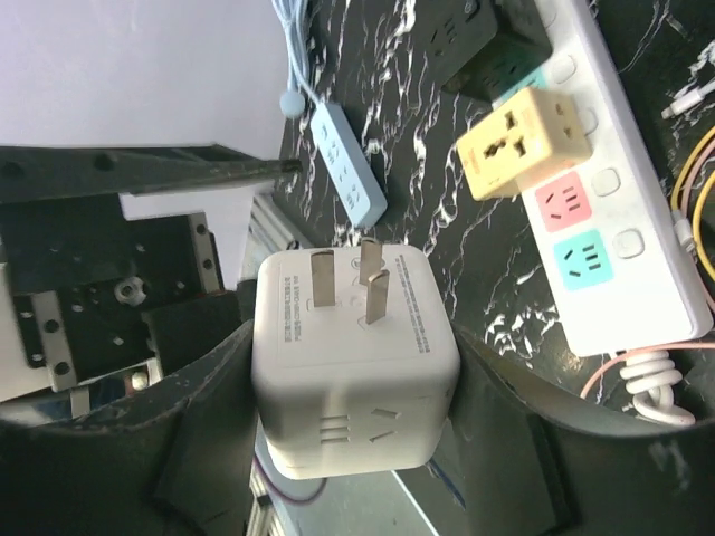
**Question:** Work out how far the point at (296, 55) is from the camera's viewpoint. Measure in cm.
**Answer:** 60.7 centimeters

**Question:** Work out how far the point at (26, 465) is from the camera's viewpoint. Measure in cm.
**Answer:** 4.6 centimeters

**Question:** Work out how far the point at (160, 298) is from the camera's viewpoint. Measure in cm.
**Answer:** 23.0 centimeters

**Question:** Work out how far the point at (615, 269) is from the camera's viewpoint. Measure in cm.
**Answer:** 27.0 centimeters

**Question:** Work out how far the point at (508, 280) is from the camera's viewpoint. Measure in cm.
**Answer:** 37.1 centimeters

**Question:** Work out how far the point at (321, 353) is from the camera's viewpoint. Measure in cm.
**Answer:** 11.7 centimeters

